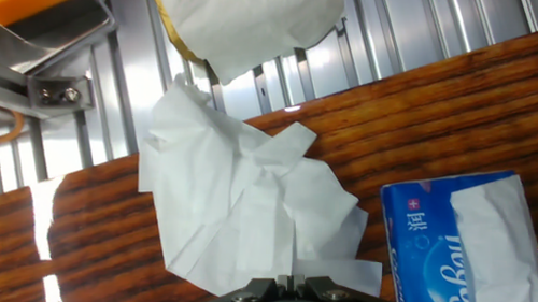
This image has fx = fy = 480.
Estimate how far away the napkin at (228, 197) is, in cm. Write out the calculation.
True size ≈ 19.4 cm
Endpoints: (140, 161), (356, 249)
Size in the image = √((356 − 140)² + (249 − 161)²) = 233 px
Distance from the camera = focal length × true size ÷ size in the image = 480 × 19.4 ÷ 233 = 40.0 cm
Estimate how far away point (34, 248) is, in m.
0.41
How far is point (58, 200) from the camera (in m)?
0.41
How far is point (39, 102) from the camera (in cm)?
39.5
